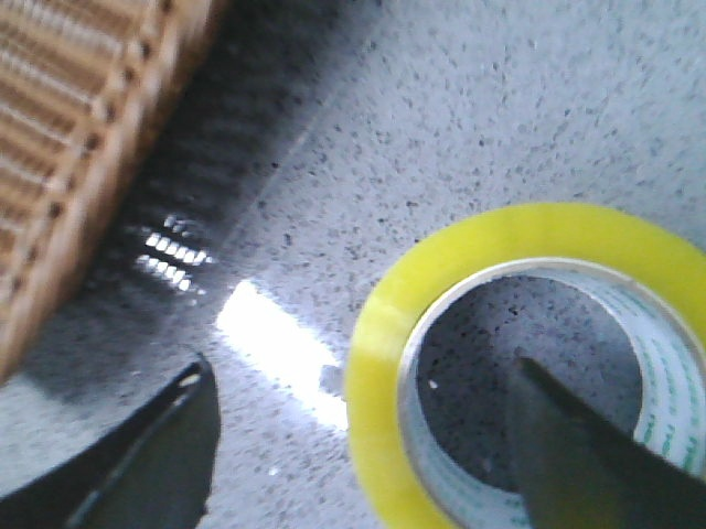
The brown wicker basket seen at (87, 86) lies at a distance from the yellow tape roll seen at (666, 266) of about 203 millimeters.
